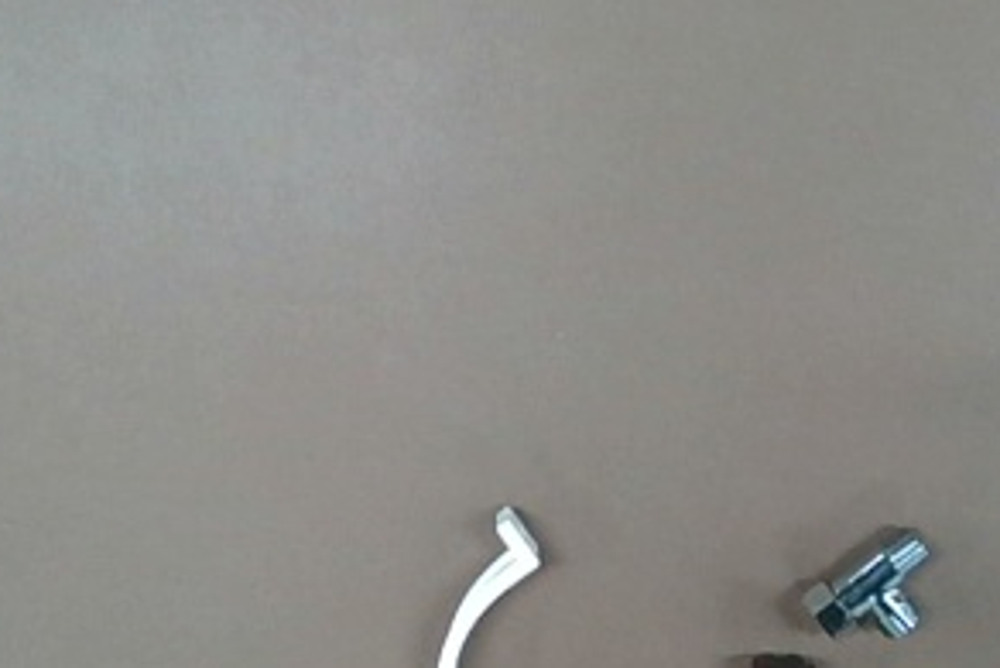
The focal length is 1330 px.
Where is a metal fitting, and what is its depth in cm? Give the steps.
Pixel: (868, 597)
Edges: (856, 563), (906, 633)
Apparent span = √((906 − 856)² + (633 − 563)²) = 86 px
True span ≈ 3.9 cm
Depth = focal length × true span ÷ apparent span = 1330 × 3.9 ÷ 86 = 60.3 cm
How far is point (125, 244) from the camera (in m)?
0.61
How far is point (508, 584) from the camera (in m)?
0.60
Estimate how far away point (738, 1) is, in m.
0.57
